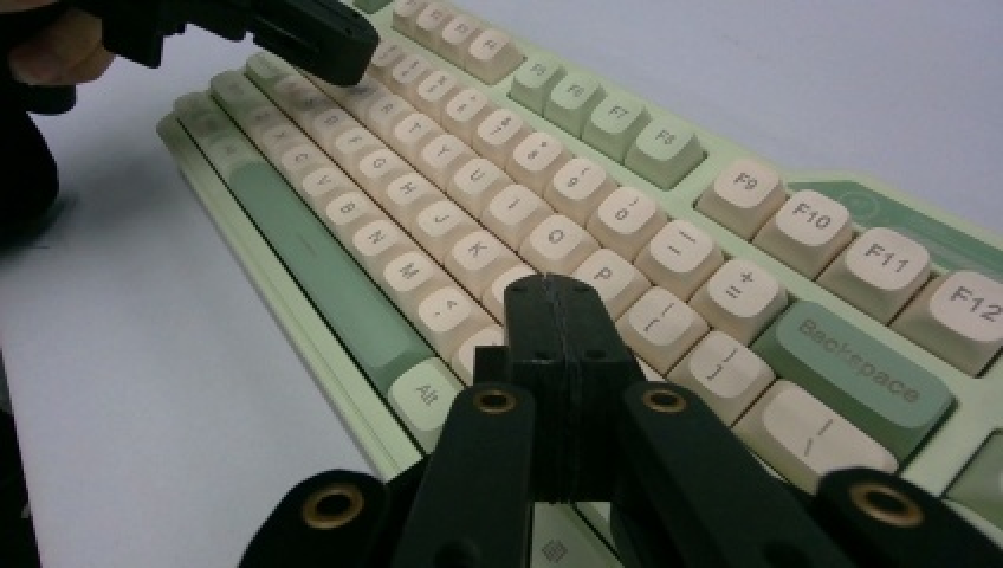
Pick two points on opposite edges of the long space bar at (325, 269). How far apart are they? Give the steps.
Real span ≈ 1.7 cm
Edge pixels: (303, 288), (347, 252)
Span in pixels = √((347 − 303)² + (288 − 252)²) = 57 px
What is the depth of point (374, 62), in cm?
21.6
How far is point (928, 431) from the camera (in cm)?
10.8
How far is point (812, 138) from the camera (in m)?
0.196
